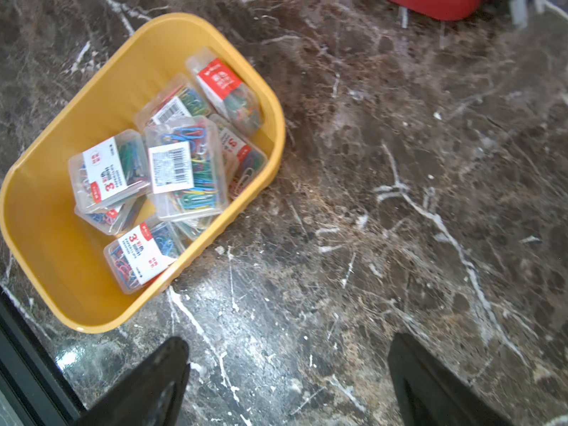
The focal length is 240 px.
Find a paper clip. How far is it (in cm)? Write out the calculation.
Position in the image: (185, 166)
Edge pixels: (151, 172), (222, 164)
Apparent size = √((222 - 151)² + (172 - 164)²) = 71 px
True size ≈ 5.3 cm
Depth = focal length × true size / apparent size = 240 × 5.3 / 71 = 17.9 cm
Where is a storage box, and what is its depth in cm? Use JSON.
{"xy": [45, 240], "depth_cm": 21.9}
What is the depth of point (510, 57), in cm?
23.0
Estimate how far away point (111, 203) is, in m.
0.213
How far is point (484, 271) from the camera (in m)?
0.221
